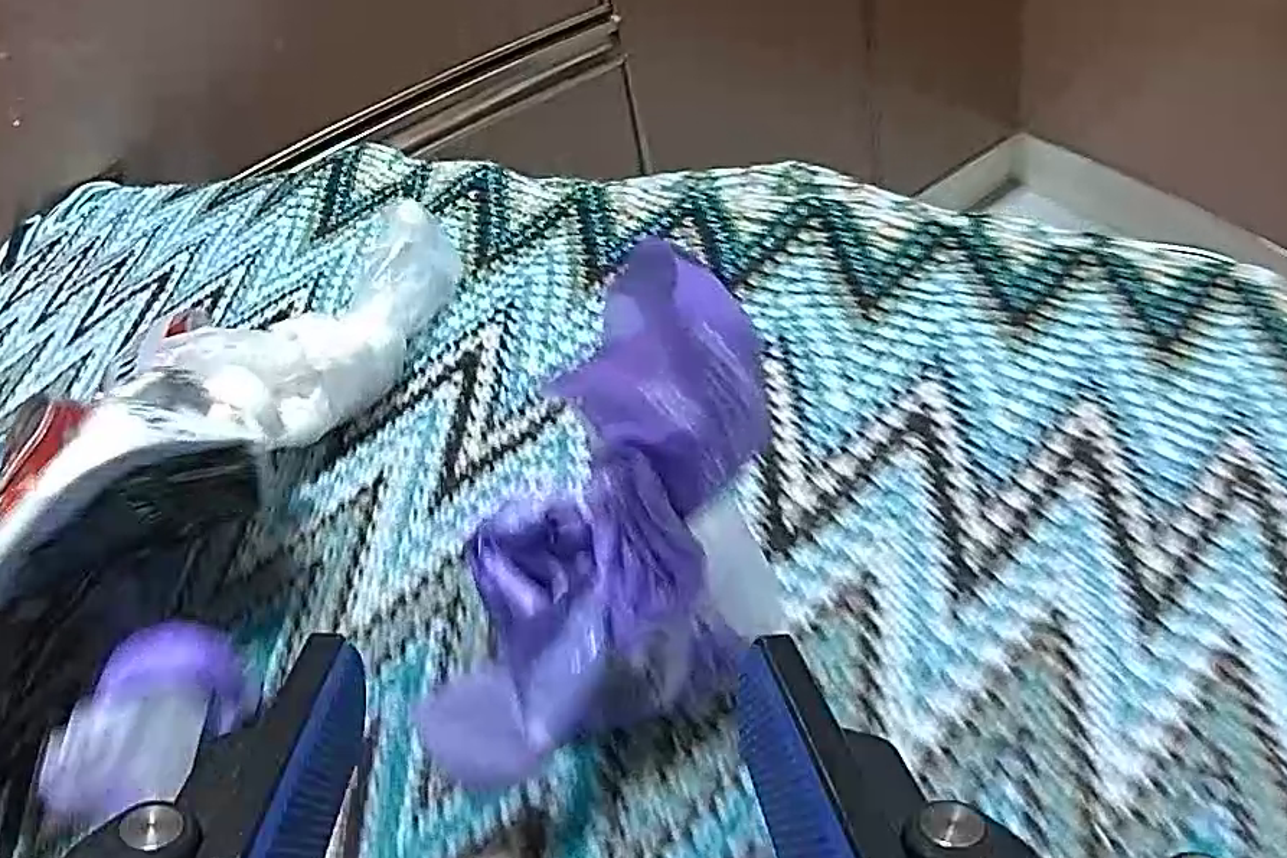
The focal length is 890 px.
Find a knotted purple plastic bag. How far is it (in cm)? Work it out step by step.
Position in the image: (601, 596)
Endpoints: (516, 782), (755, 331)
Span in the image = sqrt((755 - 516)^2 + (782 - 331)^2) = 510 px
Physical span: about 8.3 cm
Distance from the camera = focal length * physical span / span in the image = 890 * 8.3 / 510 = 14.5 cm
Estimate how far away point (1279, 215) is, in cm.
71.1
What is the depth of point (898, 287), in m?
0.239
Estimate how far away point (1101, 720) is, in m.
0.141
